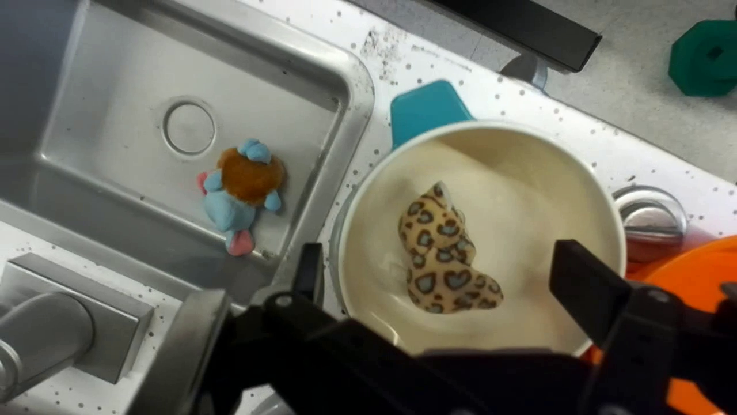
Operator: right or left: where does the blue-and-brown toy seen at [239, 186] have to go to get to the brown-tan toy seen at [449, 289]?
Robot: Right
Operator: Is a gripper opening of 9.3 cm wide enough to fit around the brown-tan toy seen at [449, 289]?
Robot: Yes
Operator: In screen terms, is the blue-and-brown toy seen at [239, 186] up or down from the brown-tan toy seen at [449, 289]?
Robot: Up
